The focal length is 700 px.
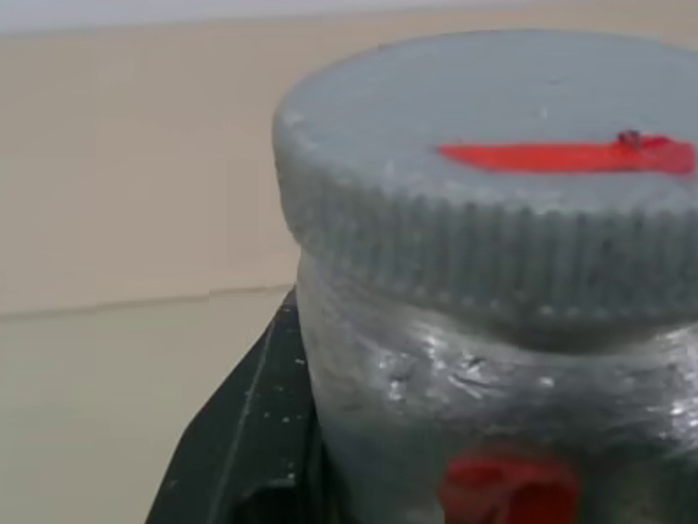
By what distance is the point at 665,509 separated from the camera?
0.181 ft

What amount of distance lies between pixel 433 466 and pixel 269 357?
0.02 m

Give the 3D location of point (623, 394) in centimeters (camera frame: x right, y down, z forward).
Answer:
(2.1, 1.0, 5.2)

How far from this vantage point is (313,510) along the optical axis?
6.2 cm

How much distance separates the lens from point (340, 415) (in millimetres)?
62

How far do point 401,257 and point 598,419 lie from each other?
20 millimetres

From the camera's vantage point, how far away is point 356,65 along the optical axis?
0.07m

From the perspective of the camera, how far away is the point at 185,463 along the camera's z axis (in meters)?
0.06

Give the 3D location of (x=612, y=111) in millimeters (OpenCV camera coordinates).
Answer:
(23, -13, 59)

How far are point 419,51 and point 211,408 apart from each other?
0.04 m

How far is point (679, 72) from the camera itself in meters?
0.07

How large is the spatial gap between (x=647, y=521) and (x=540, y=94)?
39 millimetres

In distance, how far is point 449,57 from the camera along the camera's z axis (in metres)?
0.07

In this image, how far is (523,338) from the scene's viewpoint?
0.05 meters

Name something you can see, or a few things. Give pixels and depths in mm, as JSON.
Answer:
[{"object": "jar", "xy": [549, 400], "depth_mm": 53}]
